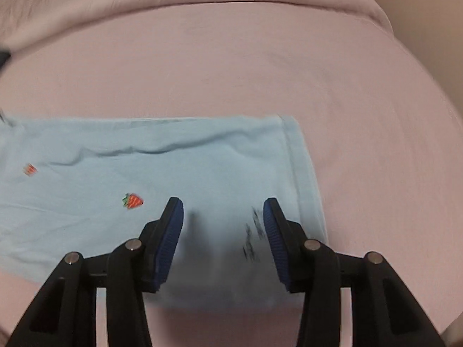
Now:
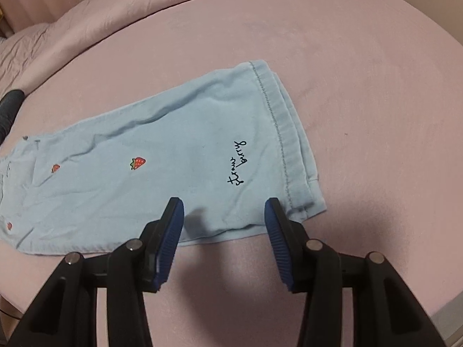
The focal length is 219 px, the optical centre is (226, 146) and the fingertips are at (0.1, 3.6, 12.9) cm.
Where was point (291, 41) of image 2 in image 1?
[314, 90]
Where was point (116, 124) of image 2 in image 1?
[109, 141]
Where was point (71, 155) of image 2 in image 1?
[50, 161]
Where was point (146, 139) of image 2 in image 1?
[146, 175]
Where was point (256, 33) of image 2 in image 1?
[279, 69]
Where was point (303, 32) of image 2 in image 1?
[327, 81]
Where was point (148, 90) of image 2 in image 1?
[152, 106]
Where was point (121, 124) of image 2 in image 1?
[116, 146]
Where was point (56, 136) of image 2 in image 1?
[35, 129]
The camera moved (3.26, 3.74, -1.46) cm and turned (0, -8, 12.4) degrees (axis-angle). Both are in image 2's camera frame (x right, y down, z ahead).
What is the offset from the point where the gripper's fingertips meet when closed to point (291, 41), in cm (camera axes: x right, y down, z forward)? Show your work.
In image 1: (314, 90)
Lens distortion: large, but it has little effect on this depth
Without the rotation = (314, 90) rotated by (0, 8, -12.4) degrees = (336, 64)
Disparity in x = 336 - 291 = 45 px
Pixels from centre = 336 - 226 = 110 px
Depth = (focal length * move right - pixels from centre * move ahead) / disparity = (219 * 3.26 - 110 * (-1.46)) / 45 = (713.94 - (-160.6)) / 45 = 874.54 / 45 = 19.4 cm
Right of the camera: about 6.5 cm
Down from the camera: about -10.5 cm
From the fingertips = (right, down, depth) - fingertips = (6.5, -10.5, 19.4) - (0.1, 3.6, 12.9) = (6.4, -14.1, 6.5) cm
Between the fingers? no
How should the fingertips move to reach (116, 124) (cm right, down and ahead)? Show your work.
In image 1: (109, 141)
Lens distortion: too large to triangulate
Estimated depth: about 19.9 cm
Right of the camera: about -11.1 cm
Down from the camera: about -2.3 cm
From the fingertips = (right, down, depth) - fingertips = (-11.1, -2.3, 19.9) - (0.1, 3.6, 12.9) = (-11.2, -5.9, 7.0) cm
Between the fingers? no
